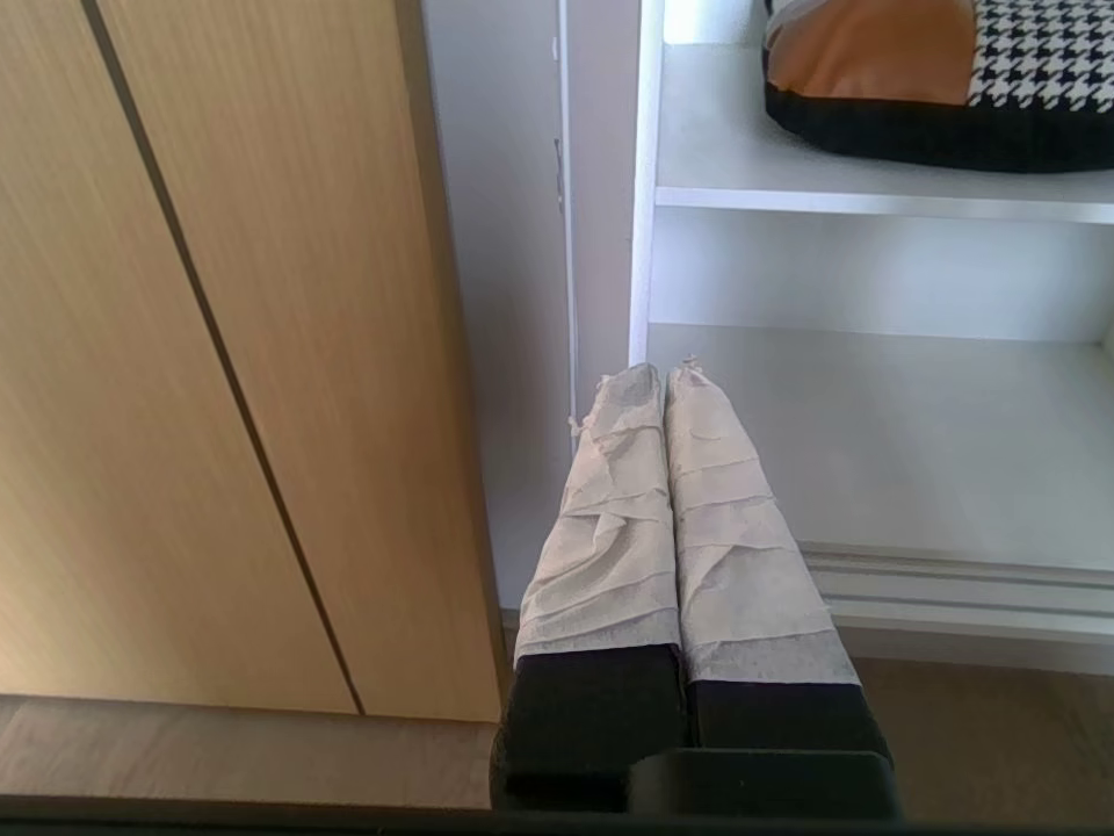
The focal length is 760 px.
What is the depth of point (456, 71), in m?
0.460
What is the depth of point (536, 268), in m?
0.548
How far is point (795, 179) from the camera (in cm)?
65.7
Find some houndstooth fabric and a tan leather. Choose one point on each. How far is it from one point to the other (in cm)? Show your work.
Houndstooth fabric: pixel (1094, 56), depth ≈ 61.0 cm
Tan leather: pixel (867, 48), depth ≈ 62.5 cm
Offset across the image ≈ 17.7 cm
Depth offset = 62.5 - 61.0 = 1.5 cm
Total distance = sqrt(offset across the image^2 + depth offset^2) = sqrt(17.7^2 + 1.5^2) = 17.8 cm
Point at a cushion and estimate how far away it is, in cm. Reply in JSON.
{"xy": [991, 85], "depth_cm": 61.9}
